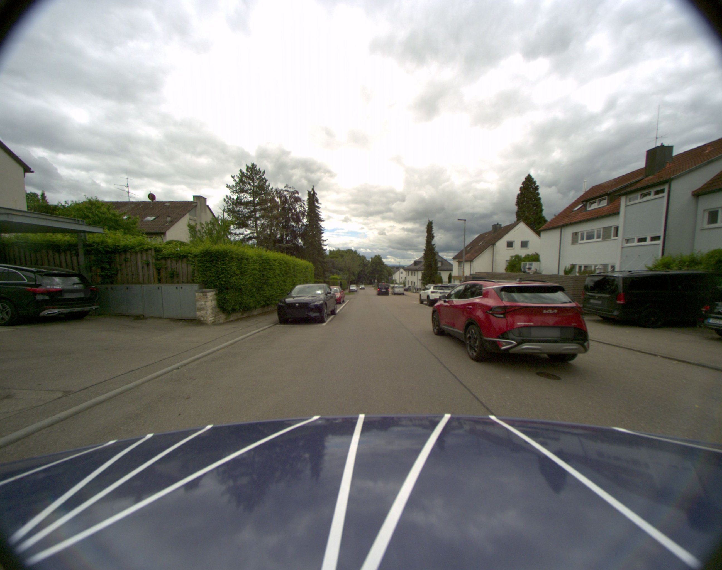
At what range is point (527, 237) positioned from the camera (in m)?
34.3

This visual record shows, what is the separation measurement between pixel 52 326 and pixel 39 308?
3.95 ft

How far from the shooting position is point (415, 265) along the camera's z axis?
72.2 metres

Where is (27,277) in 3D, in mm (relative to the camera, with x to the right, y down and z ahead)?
(-9167, -277, 6948)

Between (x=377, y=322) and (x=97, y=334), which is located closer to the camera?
(x=97, y=334)

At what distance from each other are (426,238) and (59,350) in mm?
44056

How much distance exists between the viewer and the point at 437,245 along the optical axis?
146 feet

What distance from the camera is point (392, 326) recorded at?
389 inches

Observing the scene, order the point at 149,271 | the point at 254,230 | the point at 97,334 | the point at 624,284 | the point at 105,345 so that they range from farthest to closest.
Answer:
the point at 254,230 → the point at 149,271 → the point at 624,284 → the point at 97,334 → the point at 105,345

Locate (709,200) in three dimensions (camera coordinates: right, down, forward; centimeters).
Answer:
(1764, -444, 1287)

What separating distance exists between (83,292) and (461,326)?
11.0 m

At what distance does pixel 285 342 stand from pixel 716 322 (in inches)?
451

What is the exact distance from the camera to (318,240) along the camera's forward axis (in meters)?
42.2

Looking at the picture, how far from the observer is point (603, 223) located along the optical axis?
19.2m

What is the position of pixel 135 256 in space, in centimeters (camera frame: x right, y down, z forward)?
(-858, -118, 959)

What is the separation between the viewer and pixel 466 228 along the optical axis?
1751 cm

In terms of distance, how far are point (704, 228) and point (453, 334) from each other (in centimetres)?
1762

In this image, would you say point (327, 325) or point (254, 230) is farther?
point (254, 230)

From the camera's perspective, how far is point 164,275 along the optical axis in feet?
32.3

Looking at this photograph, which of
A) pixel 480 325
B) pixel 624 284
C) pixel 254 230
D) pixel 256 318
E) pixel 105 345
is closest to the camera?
pixel 480 325

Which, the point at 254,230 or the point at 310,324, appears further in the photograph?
the point at 254,230

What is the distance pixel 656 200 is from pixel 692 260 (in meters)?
3.90

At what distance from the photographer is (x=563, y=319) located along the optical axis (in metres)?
3.31
